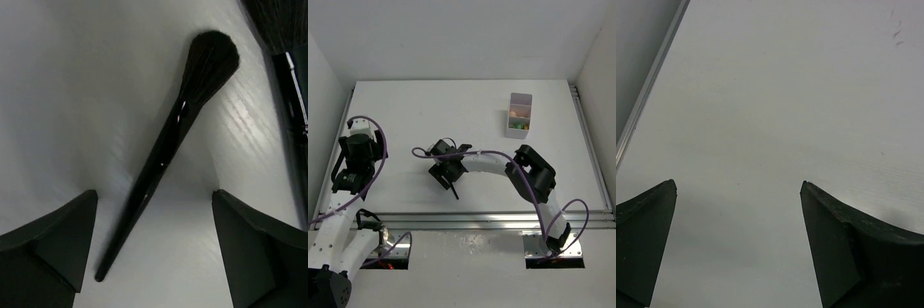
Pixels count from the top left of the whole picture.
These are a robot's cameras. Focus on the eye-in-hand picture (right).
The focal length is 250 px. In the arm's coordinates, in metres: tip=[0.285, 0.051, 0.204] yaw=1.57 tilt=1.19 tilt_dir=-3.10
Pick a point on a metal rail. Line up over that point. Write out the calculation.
Metal rail: pixel (637, 111)
Spot straight below the gripper: (757, 214)
Gap right in the picture: about -0.201 m
Gap up in the picture: about 0.174 m
Picture right, in the arm's axes = (cos(yaw), sin(yaw)) = (cos(1.57), sin(1.57)) = (0.001, 1.000)
Picture up, in the arm's axes = (-sin(yaw), cos(yaw)) = (-1.000, 0.001)
Move = gap right * picture right + gap up * picture up = -0.201 * (0.001, 1.000) + 0.174 * (-1.000, 0.001) = (-0.174, -0.201) m
Goal = tip + move = (0.285, 0.051) + (-0.174, -0.201) = (0.111, -0.150) m
Distance to move = sqrt((-0.174)^2 + (-0.201)^2) = 0.266 m
Lined up already (within 0.02 m)? 0.266 >= 0.02, so no
